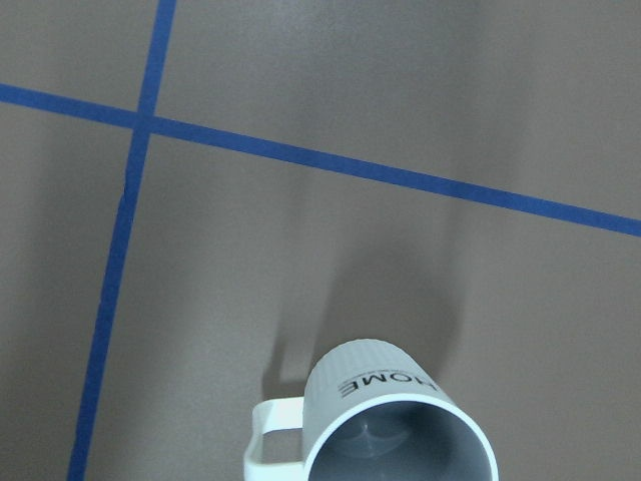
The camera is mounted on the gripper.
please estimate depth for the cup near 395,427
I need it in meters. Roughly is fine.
0.29 m
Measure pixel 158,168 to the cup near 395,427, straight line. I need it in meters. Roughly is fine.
0.21 m
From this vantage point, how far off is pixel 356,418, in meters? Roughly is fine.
0.28 m
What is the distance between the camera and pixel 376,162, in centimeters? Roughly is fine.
28 cm
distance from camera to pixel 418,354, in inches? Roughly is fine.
11 in
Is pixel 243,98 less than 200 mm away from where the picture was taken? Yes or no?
no
